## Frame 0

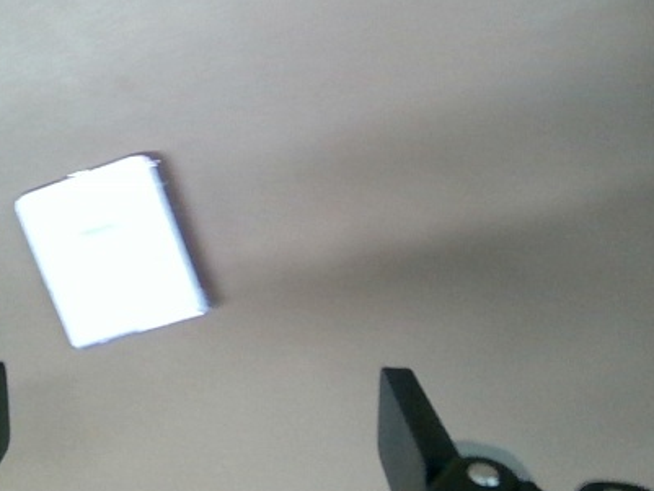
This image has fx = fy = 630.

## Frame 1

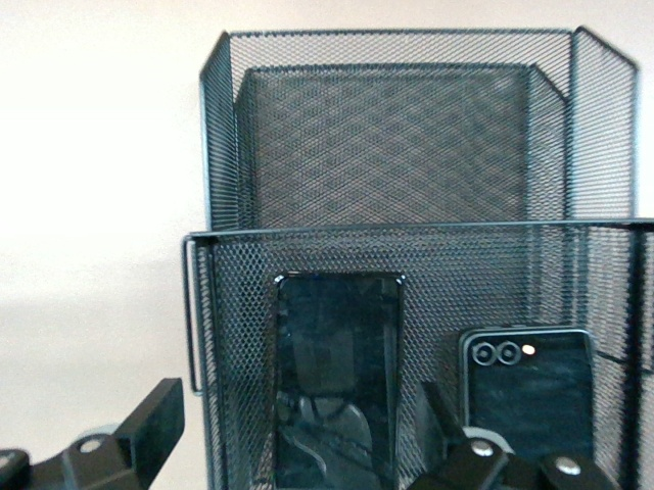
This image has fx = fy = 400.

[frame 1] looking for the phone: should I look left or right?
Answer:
Right.
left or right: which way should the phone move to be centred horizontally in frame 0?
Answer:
Right.
